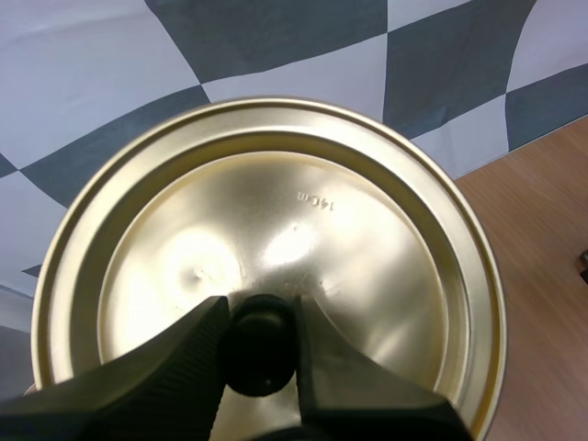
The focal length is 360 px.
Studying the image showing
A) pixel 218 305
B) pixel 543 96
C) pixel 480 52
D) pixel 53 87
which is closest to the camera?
pixel 218 305

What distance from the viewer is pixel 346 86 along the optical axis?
322mm

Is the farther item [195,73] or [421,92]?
[421,92]

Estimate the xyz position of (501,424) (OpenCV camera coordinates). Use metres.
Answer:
(0.183, 0.187, 0.322)

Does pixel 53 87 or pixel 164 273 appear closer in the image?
pixel 164 273

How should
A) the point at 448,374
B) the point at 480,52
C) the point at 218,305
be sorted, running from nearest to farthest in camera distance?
the point at 218,305
the point at 448,374
the point at 480,52

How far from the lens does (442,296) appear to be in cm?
14.2

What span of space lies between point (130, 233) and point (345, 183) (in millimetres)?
92

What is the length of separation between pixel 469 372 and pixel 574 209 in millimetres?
376

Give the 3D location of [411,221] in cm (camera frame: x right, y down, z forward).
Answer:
(4.5, 0.1, 14.5)

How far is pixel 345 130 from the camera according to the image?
0.470 ft

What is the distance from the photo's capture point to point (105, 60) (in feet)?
0.825

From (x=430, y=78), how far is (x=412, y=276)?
274mm

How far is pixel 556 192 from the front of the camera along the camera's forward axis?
1.377 feet

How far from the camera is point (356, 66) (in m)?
0.306

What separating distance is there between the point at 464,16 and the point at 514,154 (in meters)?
0.228

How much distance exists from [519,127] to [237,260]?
1.474 ft

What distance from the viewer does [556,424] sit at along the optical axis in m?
0.314

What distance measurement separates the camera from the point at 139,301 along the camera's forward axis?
5.72 inches

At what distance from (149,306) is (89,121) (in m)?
0.203

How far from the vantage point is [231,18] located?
0.815 ft

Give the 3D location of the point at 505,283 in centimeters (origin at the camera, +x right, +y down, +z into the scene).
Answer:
(22.1, 6.8, 38.2)

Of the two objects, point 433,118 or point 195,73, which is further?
point 433,118
